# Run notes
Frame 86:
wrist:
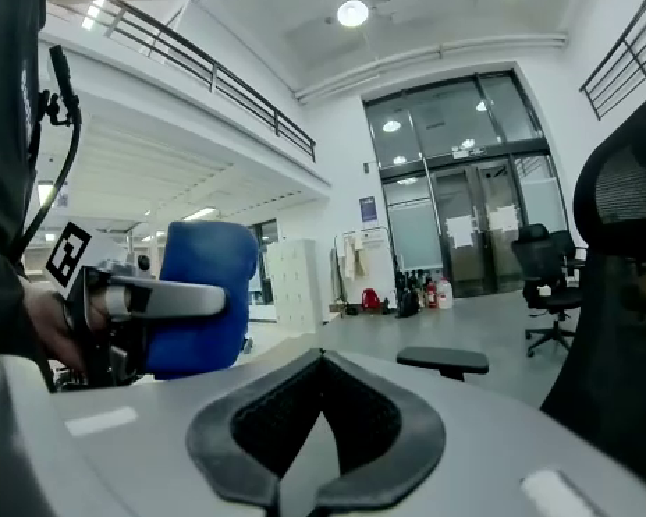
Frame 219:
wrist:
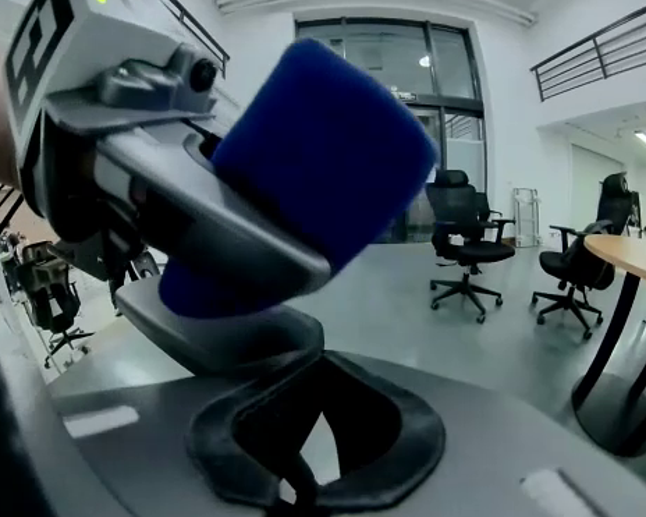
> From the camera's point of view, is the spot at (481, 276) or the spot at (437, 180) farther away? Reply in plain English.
Of the spot at (437, 180) and the spot at (481, 276), the one farther from the camera is the spot at (481, 276).
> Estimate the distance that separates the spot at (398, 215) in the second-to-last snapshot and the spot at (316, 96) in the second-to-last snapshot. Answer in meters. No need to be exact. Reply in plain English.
A string stretched from the spot at (398, 215) in the second-to-last snapshot to the spot at (316, 96) in the second-to-last snapshot would measure 3.1 metres.
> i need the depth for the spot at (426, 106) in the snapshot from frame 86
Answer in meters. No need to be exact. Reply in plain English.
The scene depth at the spot at (426, 106) in the snapshot from frame 86 is 3.4 metres.
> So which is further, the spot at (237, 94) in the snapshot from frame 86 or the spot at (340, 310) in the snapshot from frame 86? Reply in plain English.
When the spot at (237, 94) in the snapshot from frame 86 and the spot at (340, 310) in the snapshot from frame 86 are compared by camera distance, the farther is the spot at (340, 310) in the snapshot from frame 86.
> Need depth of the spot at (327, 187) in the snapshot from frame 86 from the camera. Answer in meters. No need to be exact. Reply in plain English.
The spot at (327, 187) in the snapshot from frame 86 sits 4.0 metres from the camera.
